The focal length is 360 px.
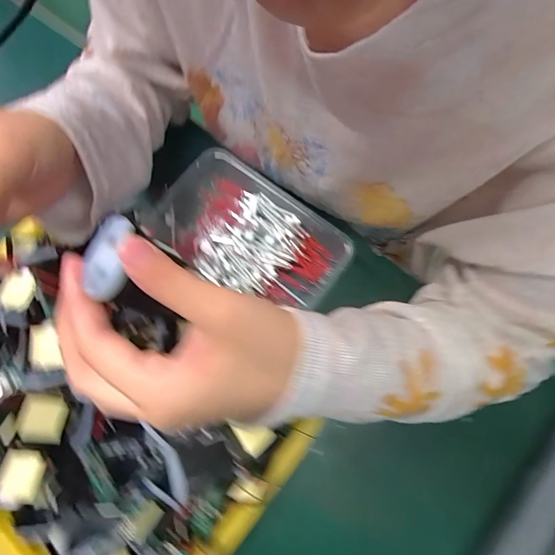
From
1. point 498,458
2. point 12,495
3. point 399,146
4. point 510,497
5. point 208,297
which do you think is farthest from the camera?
point 498,458

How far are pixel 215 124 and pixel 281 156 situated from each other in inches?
3.13

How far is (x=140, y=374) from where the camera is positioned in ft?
0.474

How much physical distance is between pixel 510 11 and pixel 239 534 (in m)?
0.357

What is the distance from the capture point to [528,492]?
11.31 inches

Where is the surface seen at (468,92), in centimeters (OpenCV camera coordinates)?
(9.5, -9.2, 17.9)

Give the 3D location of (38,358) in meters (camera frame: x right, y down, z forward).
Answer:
(-0.170, 0.057, 0.256)

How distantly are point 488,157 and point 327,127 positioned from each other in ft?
0.342

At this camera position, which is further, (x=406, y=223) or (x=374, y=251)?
(x=374, y=251)

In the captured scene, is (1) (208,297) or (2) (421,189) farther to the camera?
(2) (421,189)

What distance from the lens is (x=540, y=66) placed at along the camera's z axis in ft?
0.513

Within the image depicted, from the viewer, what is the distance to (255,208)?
0.343 m

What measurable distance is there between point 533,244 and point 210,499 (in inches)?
10.46

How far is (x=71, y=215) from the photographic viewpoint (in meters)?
0.257

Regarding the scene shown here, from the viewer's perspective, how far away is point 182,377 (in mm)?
146

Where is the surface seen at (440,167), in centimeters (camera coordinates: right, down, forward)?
(9.9, -6.7, 21.8)

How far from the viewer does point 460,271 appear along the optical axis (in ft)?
0.923

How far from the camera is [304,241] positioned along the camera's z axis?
0.331 m

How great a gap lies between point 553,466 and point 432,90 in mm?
299

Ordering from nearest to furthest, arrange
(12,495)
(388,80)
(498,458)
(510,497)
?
(388,80) → (12,495) → (510,497) → (498,458)

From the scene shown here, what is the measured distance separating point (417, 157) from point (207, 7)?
0.168 metres

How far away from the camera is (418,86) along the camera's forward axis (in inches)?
7.37

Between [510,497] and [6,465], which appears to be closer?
[6,465]
